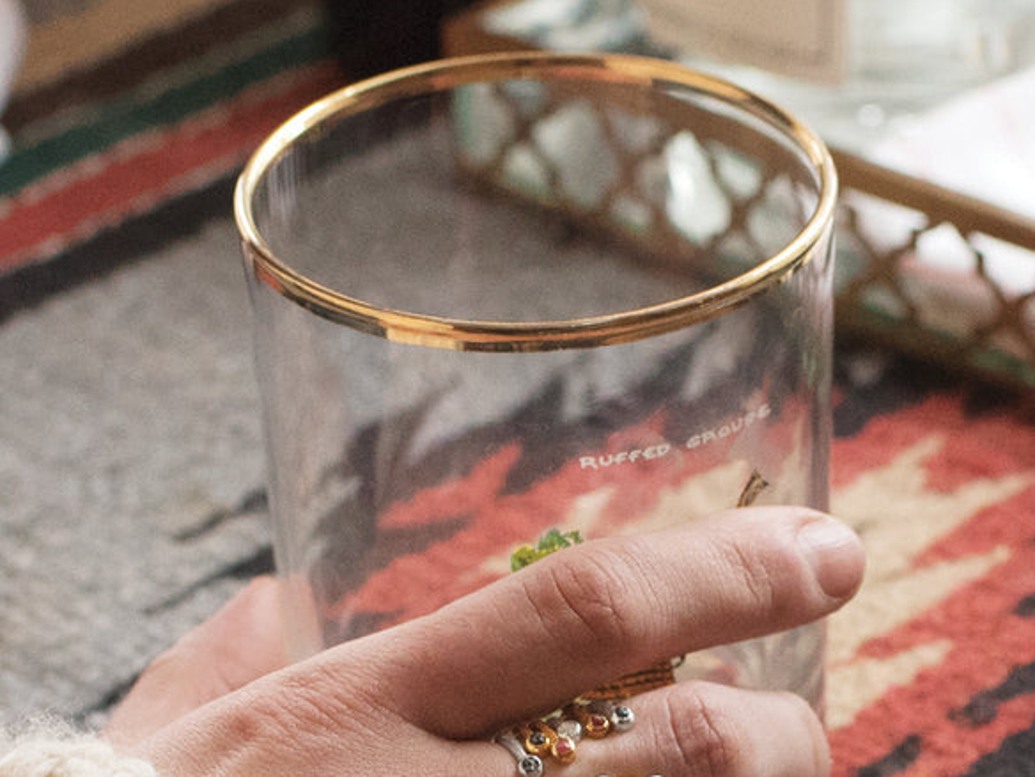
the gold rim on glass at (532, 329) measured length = 7.7 cm
